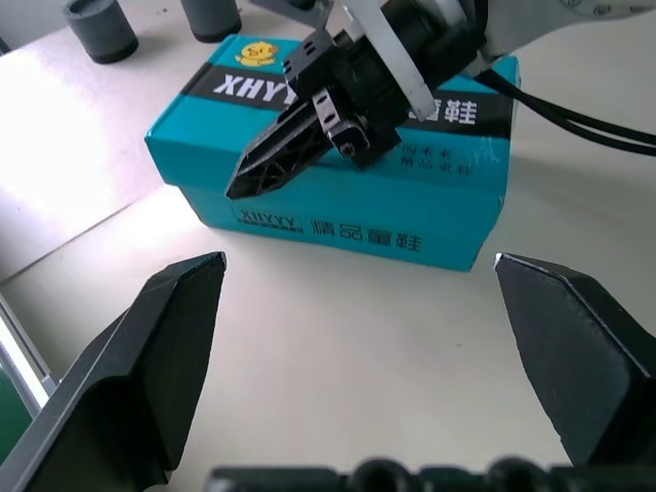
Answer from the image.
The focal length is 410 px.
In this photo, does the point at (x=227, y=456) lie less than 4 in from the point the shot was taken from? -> No
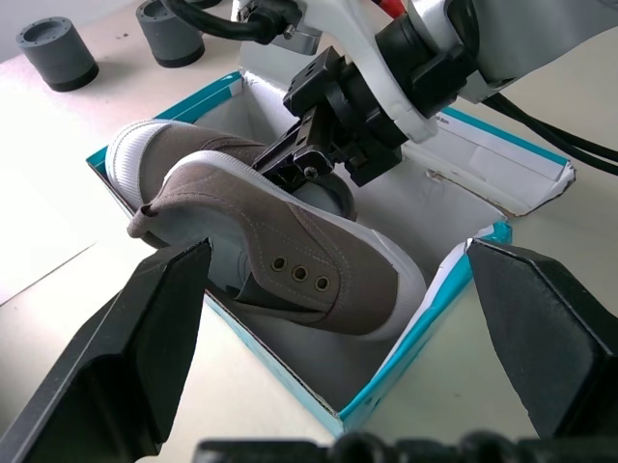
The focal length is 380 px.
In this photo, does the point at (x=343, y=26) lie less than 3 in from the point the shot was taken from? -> No
